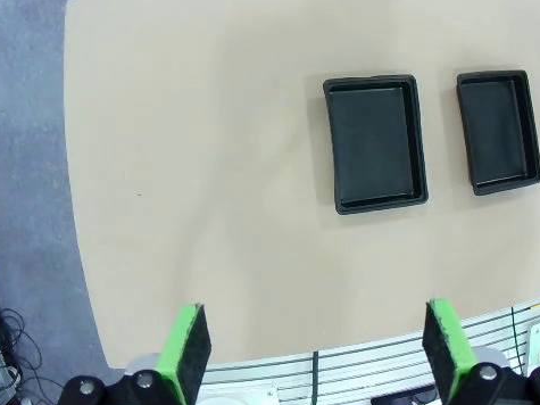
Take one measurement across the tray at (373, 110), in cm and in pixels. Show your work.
Physical size ≈ 18.8 cm
Edges: (369, 78), (382, 208)
Apparent size = √((382 − 369)² + (208 − 78)²) = 131 px
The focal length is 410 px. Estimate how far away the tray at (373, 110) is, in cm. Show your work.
Depth = focal length × physical size ÷ apparent size = 410 × 18.8 ÷ 131 = 58.8 cm
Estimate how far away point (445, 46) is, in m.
0.610
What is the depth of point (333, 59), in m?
0.587
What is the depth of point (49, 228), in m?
1.360
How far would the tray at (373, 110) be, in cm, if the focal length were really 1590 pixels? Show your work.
Depth = focal length × physical size ÷ apparent size = 1590 × 18.8 ÷ 131 = 228.2 cm
